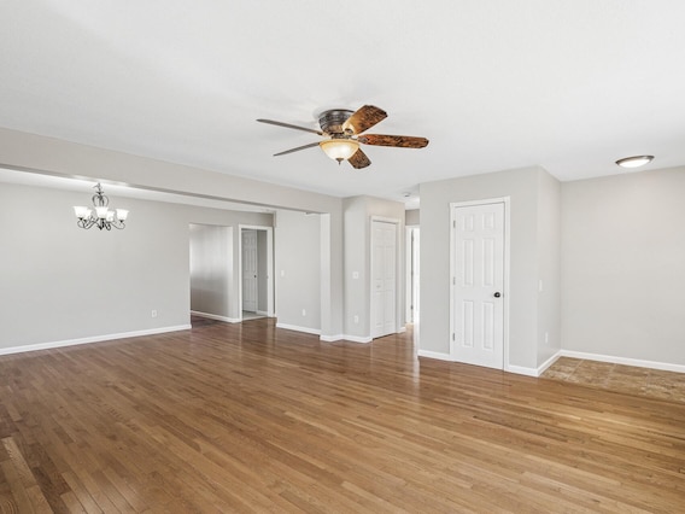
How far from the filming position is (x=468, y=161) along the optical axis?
13.8ft

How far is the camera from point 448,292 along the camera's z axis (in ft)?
16.8

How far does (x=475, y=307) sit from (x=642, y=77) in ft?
10.3

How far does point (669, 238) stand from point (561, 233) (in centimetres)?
118

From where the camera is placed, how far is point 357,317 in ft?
21.4

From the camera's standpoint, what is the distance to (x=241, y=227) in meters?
8.45

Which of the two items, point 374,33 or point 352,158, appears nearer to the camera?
point 374,33

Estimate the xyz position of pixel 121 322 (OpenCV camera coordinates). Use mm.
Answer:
(-4039, 1199, 6638)

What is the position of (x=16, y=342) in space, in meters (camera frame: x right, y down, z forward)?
(-5.01, 1.30, 5.56)

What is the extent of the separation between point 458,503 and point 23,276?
669 centimetres

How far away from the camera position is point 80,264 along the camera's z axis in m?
6.16

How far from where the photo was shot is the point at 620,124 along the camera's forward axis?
313 centimetres

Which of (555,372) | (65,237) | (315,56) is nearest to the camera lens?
(315,56)

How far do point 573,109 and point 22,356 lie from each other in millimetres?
7417

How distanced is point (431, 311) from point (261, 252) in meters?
5.52

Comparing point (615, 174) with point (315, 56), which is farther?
point (615, 174)

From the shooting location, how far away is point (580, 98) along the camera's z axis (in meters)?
2.59

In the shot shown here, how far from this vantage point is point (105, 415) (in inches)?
132

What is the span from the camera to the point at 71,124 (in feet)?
9.87

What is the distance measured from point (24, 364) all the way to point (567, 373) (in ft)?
23.3

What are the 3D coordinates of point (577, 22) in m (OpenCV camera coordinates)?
(1.12, -1.12, 1.76)

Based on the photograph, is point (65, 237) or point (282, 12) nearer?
point (282, 12)

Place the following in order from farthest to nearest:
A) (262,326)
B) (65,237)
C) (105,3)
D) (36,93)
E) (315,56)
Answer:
1. (262,326)
2. (65,237)
3. (36,93)
4. (315,56)
5. (105,3)
